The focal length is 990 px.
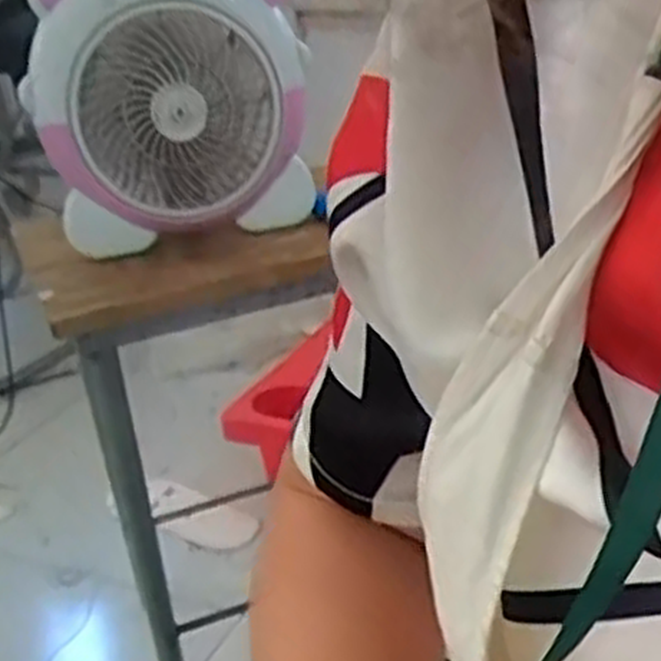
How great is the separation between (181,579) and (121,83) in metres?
0.682

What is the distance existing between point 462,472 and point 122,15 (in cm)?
75.5

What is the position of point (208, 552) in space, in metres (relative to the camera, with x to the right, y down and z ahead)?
(-0.164, 0.299, 1.328)

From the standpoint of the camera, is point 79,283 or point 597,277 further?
point 79,283

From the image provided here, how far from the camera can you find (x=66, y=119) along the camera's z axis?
0.888 m

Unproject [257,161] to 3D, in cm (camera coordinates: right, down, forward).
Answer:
(-7.1, -16.5, 98.3)

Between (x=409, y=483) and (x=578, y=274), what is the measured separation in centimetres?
15.1

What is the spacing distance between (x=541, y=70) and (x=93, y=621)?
44.57 inches

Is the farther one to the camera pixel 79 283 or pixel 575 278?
pixel 79 283

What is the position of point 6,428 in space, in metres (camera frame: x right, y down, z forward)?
(-0.565, 0.171, 1.737)

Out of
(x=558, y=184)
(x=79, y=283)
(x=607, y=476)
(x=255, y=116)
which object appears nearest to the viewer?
(x=607, y=476)

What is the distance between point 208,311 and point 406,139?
24.71 inches

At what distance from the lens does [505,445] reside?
0.234 metres

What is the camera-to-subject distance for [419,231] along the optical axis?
0.255 m

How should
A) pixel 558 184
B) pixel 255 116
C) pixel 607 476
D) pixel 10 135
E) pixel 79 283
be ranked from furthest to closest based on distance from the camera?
pixel 10 135 → pixel 255 116 → pixel 79 283 → pixel 558 184 → pixel 607 476

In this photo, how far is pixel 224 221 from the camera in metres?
0.955

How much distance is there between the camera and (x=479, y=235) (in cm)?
25.6

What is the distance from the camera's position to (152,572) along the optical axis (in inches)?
36.81

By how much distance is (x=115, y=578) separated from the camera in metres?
1.289

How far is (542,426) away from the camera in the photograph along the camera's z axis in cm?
23.1

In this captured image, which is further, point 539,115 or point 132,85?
point 132,85

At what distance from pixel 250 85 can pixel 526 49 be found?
742 millimetres

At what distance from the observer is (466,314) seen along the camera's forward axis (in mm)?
257
